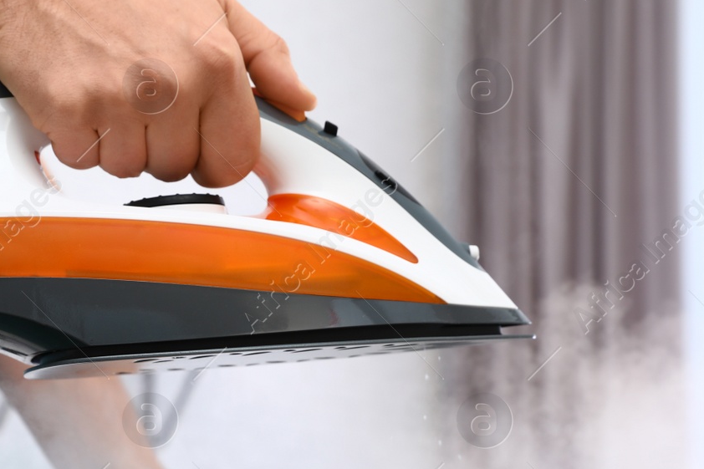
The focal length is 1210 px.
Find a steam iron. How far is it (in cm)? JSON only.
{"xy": [187, 262], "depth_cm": 53.1}
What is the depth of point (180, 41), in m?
0.511
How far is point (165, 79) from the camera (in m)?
0.512
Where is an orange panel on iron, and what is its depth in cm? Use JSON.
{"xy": [150, 257], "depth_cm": 53.1}
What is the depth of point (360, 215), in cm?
56.1
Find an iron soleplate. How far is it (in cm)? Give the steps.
Position in the image: (254, 354)
Edge pixels: (25, 374), (535, 338)
Size in the image = √((535 − 25)² + (374 − 338)²) = 511 px
Actual size ≈ 22.6 cm
Depth = focal length × actual size ÷ size in the image = 1210 × 22.6 ÷ 511 = 53.5 cm
